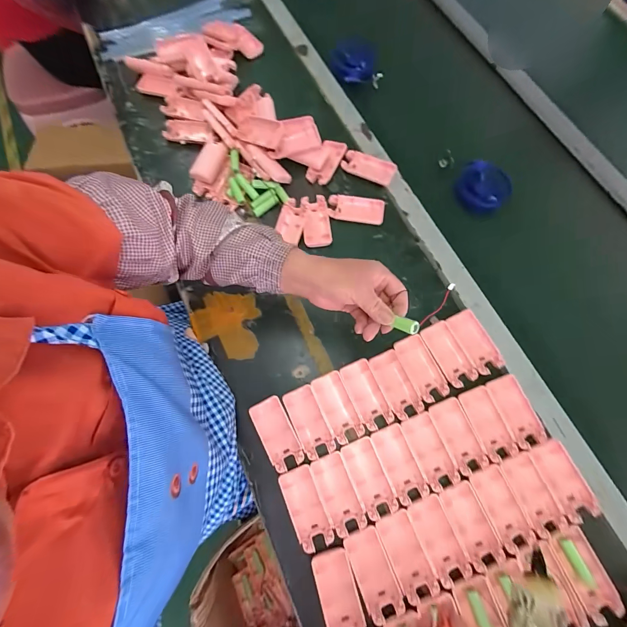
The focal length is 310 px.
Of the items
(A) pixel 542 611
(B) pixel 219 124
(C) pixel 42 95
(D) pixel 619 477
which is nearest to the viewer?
(A) pixel 542 611

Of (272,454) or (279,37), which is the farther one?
(279,37)

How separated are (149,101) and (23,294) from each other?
24.99 inches

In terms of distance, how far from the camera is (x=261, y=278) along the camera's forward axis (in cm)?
35.5

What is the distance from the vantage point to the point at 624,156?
3.269 ft

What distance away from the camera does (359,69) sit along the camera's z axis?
651 mm

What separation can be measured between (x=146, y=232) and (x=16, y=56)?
1148mm

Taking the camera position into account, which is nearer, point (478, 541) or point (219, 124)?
point (478, 541)

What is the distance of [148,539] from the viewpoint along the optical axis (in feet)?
0.687

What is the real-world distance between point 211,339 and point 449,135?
0.799 meters

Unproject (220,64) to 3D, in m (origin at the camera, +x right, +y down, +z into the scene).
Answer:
(-0.185, -0.497, 0.610)

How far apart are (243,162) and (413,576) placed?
678 millimetres

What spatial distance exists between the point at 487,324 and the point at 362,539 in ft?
1.167

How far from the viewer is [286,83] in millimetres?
670

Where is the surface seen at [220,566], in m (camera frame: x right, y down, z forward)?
(-0.201, 0.550, 0.667)

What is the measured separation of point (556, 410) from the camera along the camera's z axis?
430 mm

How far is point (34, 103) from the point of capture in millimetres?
1004

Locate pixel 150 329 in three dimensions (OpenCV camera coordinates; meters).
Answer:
(-0.138, 0.014, 0.260)

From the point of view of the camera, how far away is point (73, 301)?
0.207 meters

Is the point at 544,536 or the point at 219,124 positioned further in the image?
the point at 219,124

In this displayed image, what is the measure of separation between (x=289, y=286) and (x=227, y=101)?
0.447 meters

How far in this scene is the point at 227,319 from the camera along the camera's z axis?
1.588 feet

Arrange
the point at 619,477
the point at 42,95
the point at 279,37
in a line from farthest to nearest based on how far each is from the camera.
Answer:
the point at 42,95
the point at 279,37
the point at 619,477
